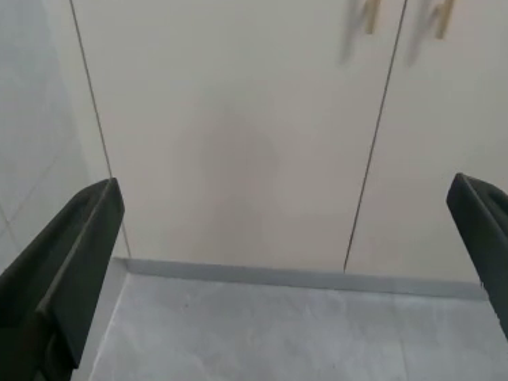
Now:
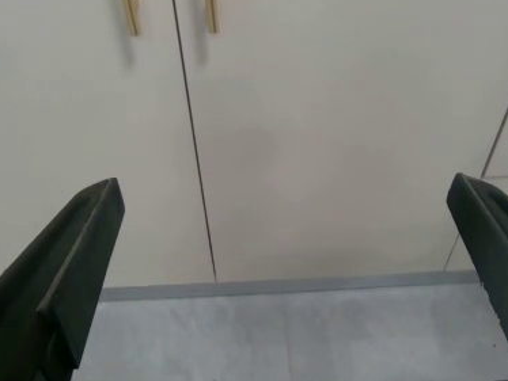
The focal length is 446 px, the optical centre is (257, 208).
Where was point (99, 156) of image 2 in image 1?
[285, 139]
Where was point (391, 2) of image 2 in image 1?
out of view
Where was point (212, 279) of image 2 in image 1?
[341, 270]
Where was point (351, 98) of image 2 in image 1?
out of view
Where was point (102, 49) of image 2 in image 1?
[328, 42]
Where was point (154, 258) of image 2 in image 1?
[294, 242]
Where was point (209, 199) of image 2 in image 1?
[367, 192]
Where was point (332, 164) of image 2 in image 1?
[490, 172]
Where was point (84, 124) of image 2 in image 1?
[285, 108]
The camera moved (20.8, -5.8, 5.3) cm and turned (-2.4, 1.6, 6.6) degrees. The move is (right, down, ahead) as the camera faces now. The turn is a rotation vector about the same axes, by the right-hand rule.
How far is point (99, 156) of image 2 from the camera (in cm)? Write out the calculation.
Match in image 1: (285, 139)
Lens distortion: small
With the camera's turn undone = (285, 139) rotated by (2.4, -1.6, -6.6) degrees = (263, 118)
Disparity in x = 263 - 99 = 164 px
Pixels from centre = 263 - 257 = 6 px
Depth = (focal length * move right - pixels from centre * move ahead) / disparity = (446 * 20.8 - 6 * 5.3) / 164 = (9276.8 - 31.8) / 164 = 9245 / 164 = 56.4 cm
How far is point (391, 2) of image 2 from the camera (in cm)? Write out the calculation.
Match in image 1: out of view, so can't triangulate
Depth by eye: about 44.8 cm
